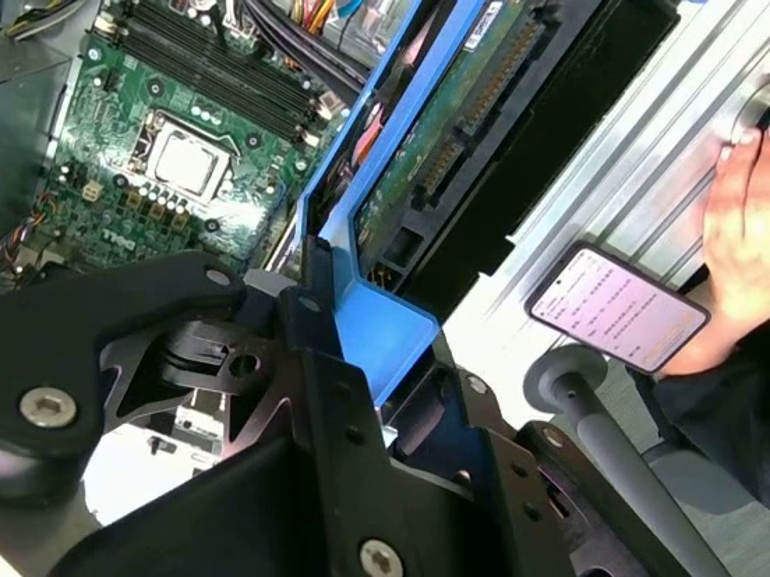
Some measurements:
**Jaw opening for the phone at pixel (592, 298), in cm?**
It measures about 7.8cm.

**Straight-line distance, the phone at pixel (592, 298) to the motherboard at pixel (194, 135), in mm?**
Estimated: 357mm.

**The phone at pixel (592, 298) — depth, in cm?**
Depth: 48.1cm.

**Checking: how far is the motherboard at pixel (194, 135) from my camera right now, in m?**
That's 0.393m.

